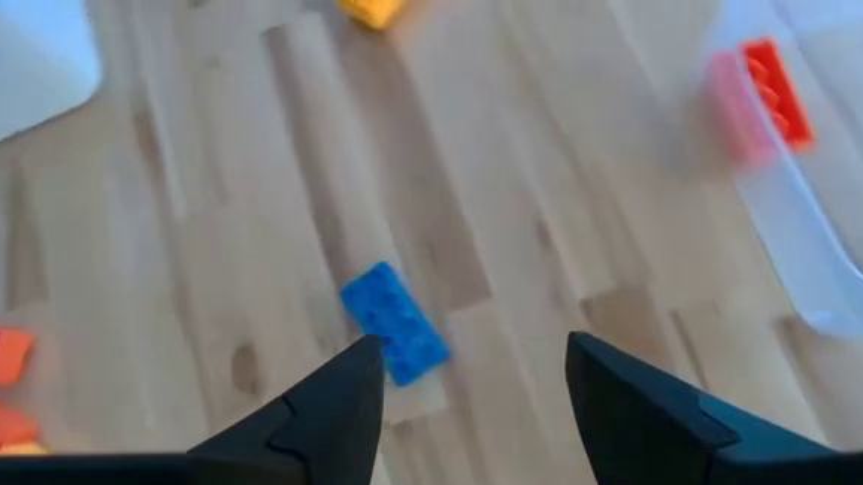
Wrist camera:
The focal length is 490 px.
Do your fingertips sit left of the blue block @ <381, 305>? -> no
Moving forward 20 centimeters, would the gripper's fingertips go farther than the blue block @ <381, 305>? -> yes
